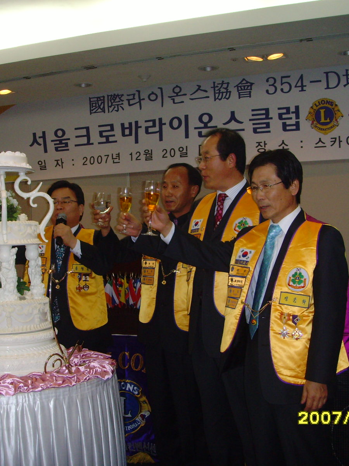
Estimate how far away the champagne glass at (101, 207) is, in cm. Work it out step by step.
Edges: (100, 192), (100, 226)
True size ≈ 16.9 cm
Size in pixels = 226 − 192 = 34 px
Focal length ≈ 700 px
Depth = focal length × true size ÷ size in pixels = 700 × 16.9 ÷ 34 = 347.9 cm
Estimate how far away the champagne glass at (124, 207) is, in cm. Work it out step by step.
Edges: (125, 187), (125, 232)
True size ≈ 19.3 cm
Size in pixels = 232 − 187 = 45 px
Depth = focal length × true size ÷ size in pixels = 700 × 19.3 ÷ 45 = 300.2 cm
